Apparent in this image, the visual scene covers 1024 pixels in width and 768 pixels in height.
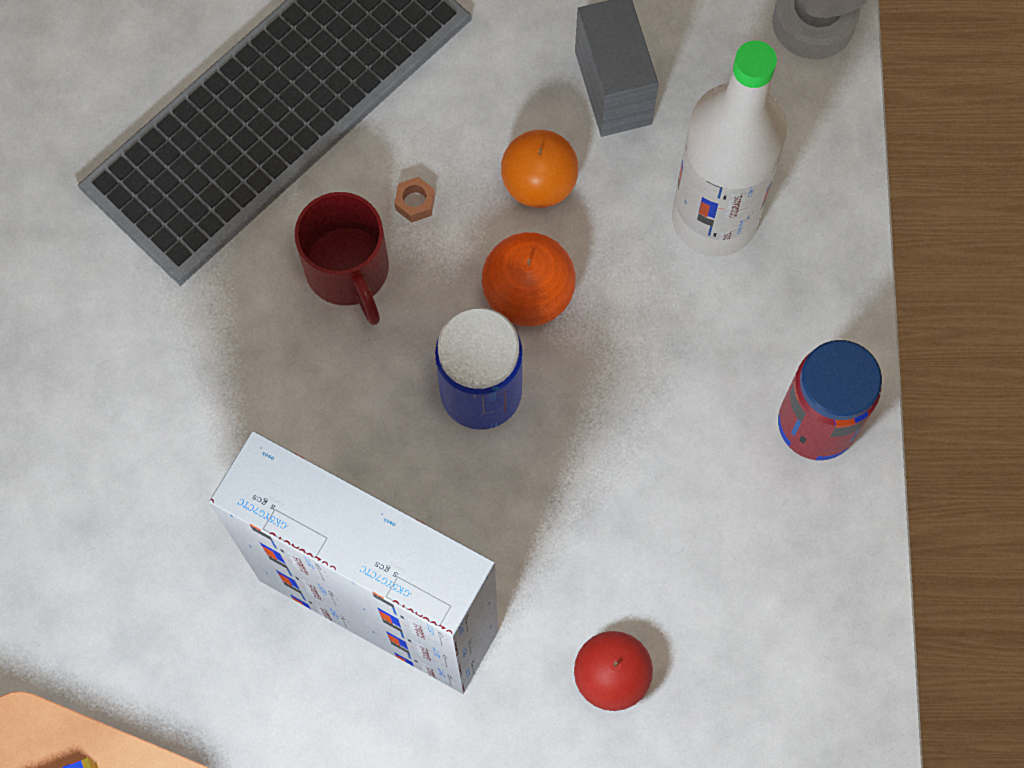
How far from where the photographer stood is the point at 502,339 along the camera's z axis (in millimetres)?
1516

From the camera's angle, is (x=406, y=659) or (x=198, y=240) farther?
(x=198, y=240)

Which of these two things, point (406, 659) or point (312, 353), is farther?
point (312, 353)

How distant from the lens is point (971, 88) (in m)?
2.669

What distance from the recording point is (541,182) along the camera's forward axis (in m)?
1.634

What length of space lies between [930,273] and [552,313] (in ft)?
3.660

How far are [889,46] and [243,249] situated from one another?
131.5 centimetres

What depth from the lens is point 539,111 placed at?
1.714m

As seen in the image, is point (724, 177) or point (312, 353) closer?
point (724, 177)

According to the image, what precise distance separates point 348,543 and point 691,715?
1.267ft

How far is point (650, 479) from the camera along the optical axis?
5.295 ft

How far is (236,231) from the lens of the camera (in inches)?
65.81

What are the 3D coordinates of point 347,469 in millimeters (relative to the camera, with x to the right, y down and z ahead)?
(-138, 72, 1617)

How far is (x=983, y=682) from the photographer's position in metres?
2.426

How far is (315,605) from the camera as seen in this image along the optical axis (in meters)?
1.539

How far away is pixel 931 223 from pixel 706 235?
3.486 feet

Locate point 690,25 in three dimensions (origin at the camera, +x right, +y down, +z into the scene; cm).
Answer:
(16.1, -32.4, 173.9)
